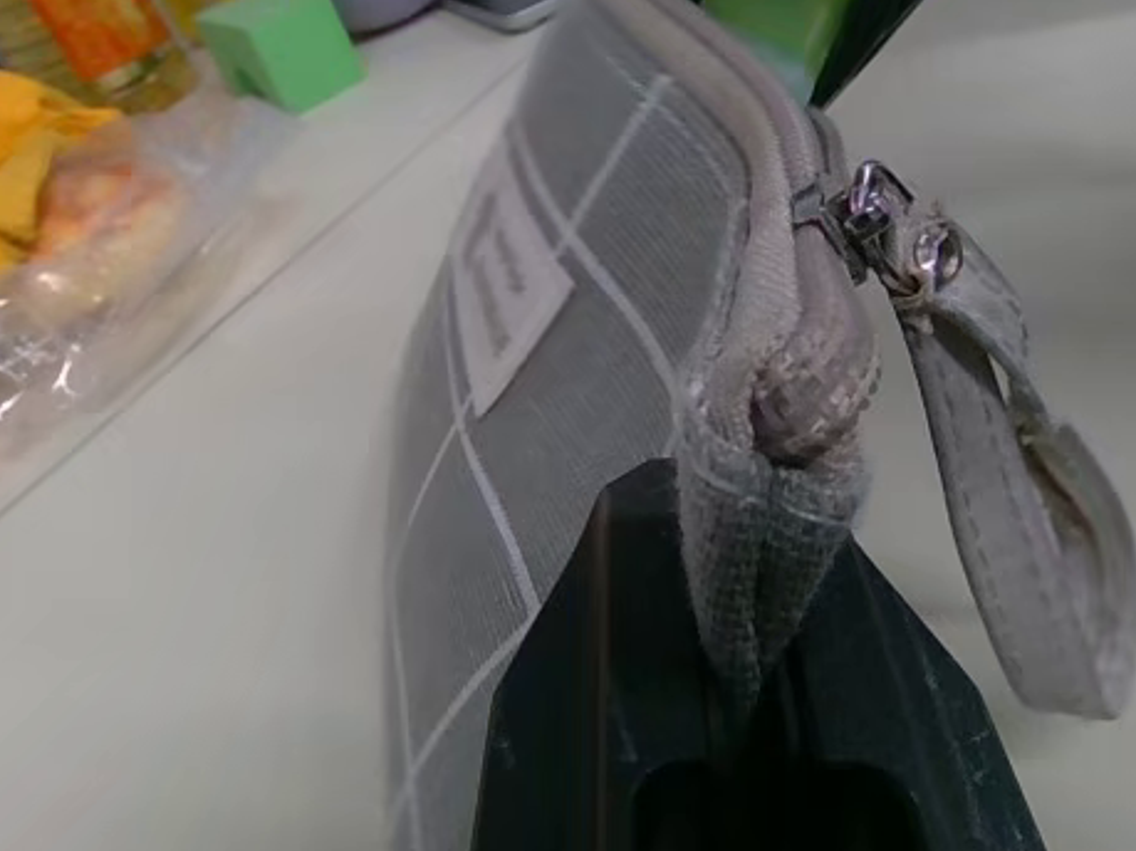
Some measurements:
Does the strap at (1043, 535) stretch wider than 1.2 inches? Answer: No.
